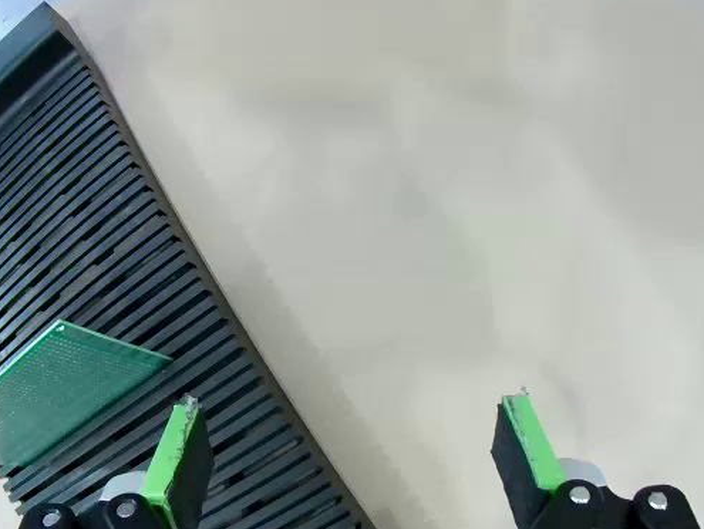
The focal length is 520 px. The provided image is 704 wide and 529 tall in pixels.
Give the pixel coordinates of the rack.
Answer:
(71, 204)

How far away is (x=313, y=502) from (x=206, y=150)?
7.32 inches

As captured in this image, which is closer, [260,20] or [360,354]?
[360,354]

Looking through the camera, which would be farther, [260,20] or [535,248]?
[260,20]

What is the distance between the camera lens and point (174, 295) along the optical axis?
0.775 feet

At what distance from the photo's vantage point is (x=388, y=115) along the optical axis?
0.845 ft

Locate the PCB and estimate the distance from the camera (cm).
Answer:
(43, 388), 18.4 cm

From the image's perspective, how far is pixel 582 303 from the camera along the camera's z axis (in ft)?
0.770

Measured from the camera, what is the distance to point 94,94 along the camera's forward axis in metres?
0.257

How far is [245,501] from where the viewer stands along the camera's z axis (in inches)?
8.56

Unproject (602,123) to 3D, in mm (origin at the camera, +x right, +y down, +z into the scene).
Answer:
(133, -76, 246)

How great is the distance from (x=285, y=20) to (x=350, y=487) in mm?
253

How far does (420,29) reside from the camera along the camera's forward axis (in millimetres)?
263

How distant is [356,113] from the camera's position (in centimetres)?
25.9

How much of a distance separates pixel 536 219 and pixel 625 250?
0.050 m

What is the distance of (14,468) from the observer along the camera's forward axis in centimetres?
23.2

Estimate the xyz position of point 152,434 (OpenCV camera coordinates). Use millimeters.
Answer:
(-96, 82, 227)

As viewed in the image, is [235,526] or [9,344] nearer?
[235,526]

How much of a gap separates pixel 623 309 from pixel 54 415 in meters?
0.280
